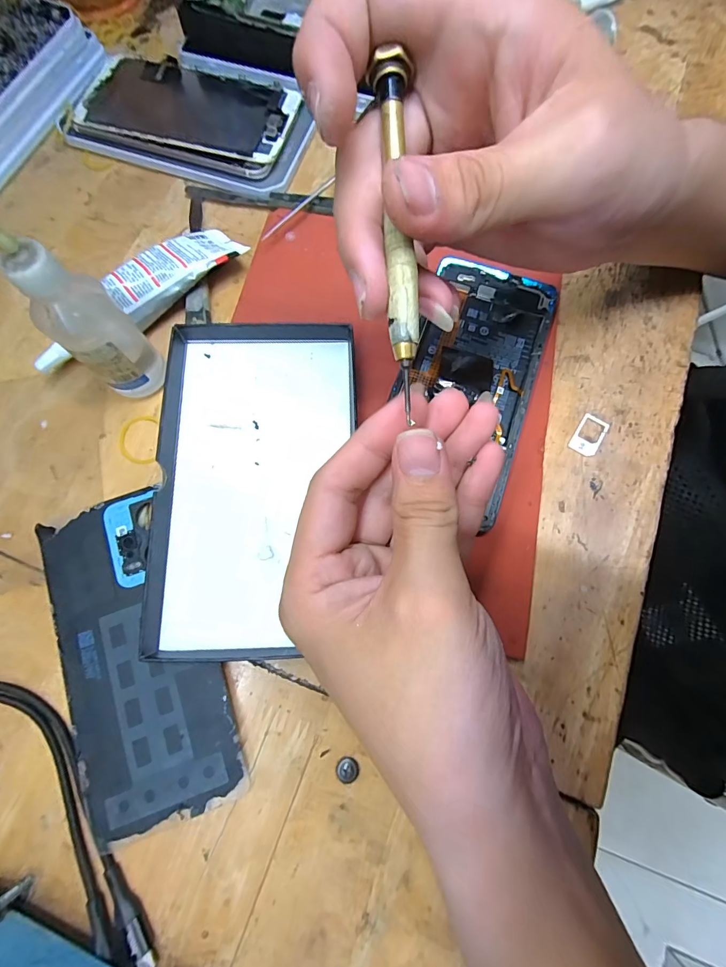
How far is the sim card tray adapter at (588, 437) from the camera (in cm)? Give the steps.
Edge pixels: (599, 418), (579, 455)
Real size: about 2.5 cm
Size in pixels = sqrt((599 - 579)^2 + (455 - 418)^2) = 42 px
Focal length: about 390 px
Distance = focal length * real size / size in pixels = 390 * 2.5 / 42 = 23.2 cm
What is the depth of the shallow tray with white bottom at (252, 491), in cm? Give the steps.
Edge pixels: (268, 323), (235, 660)
Real size: about 18.1 cm
Size in pixels = sqrt((268 - 235)^2 + (660 - 323)^2) = 339 px
Distance = focal length * real size / size in pixels = 390 * 18.1 / 339 = 20.8 cm
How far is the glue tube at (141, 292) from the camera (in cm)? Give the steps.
Edge pixels: (37, 371), (219, 230)
Real size: about 14.0 cm
Size in pixels = sqrt((219 - 37)^2 + (371 - 230)^2) = 230 px
Distance = focal length * real size / size in pixels = 390 * 14.0 / 230 = 23.7 cm
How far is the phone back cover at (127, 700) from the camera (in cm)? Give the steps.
Edge pixels: (98, 504), (176, 814)
Real size: about 15.9 cm
Size in pixels = sqrt((176 - 98)^2 + (814 - 504)^2) = 320 px
Distance = focal length * real size / size in pixels = 390 * 15.9 / 320 = 19.4 cm
